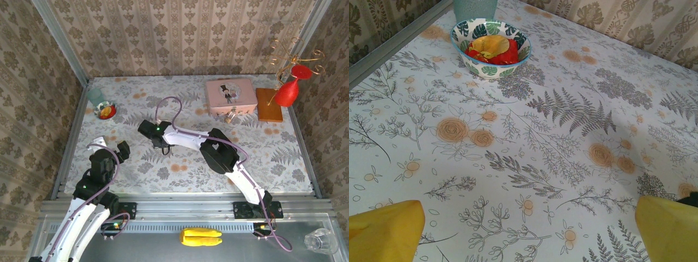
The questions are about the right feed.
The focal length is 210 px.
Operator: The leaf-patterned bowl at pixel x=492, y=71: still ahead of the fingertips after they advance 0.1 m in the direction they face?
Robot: yes
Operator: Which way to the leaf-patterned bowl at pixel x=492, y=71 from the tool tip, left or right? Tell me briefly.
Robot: Left.
